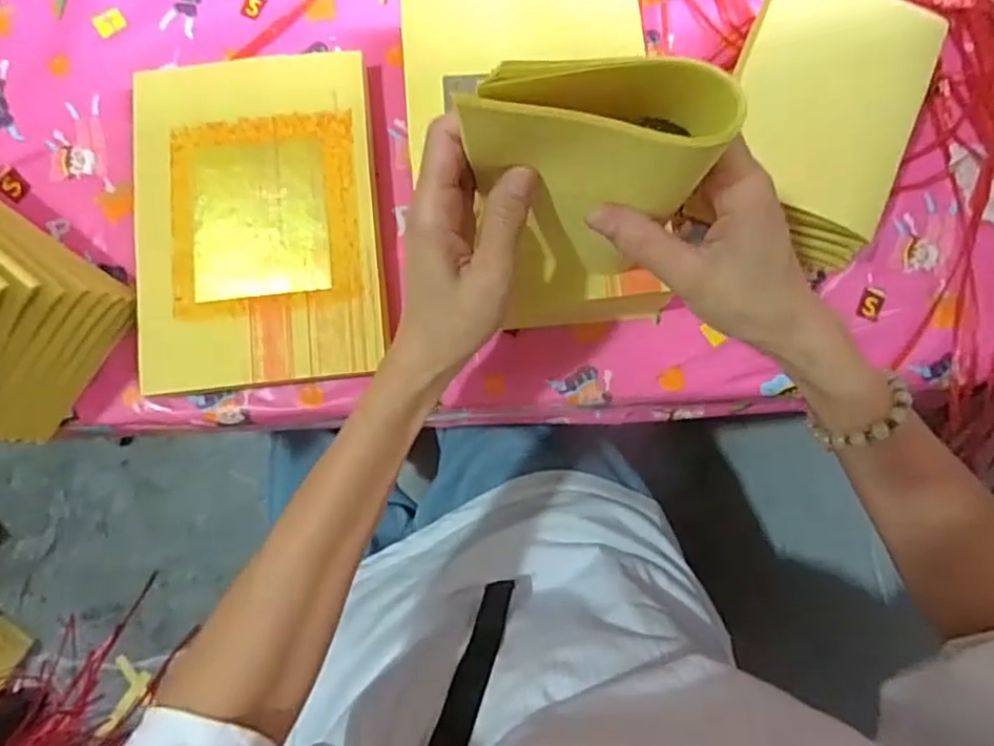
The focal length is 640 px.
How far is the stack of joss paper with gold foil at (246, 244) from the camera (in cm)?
44.8
